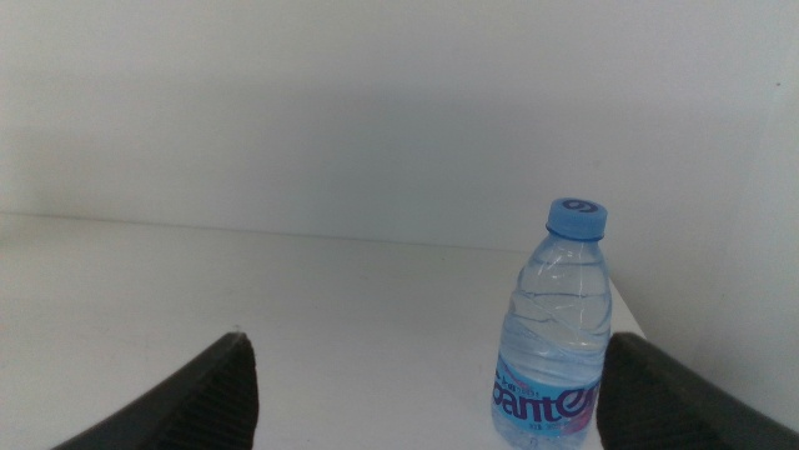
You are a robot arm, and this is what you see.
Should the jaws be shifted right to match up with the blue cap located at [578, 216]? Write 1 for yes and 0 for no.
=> 1
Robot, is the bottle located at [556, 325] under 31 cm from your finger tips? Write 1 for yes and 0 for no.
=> 1
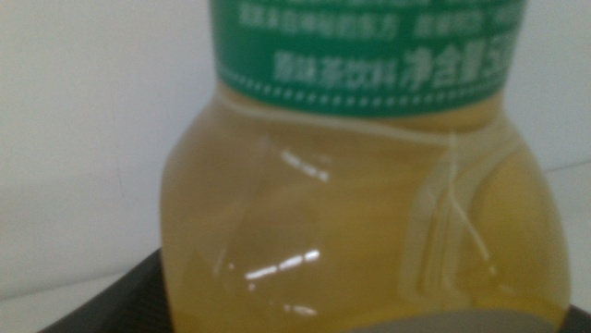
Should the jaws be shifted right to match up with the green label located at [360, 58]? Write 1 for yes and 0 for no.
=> 1
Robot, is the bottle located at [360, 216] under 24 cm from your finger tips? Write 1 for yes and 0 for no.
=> 1
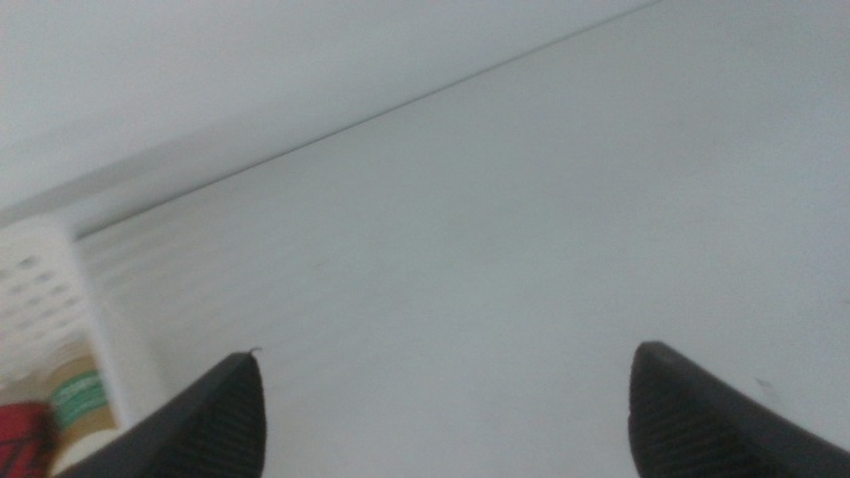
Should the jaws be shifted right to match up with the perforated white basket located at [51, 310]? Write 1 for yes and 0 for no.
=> 0
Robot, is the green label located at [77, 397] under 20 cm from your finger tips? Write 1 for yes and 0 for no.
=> 0
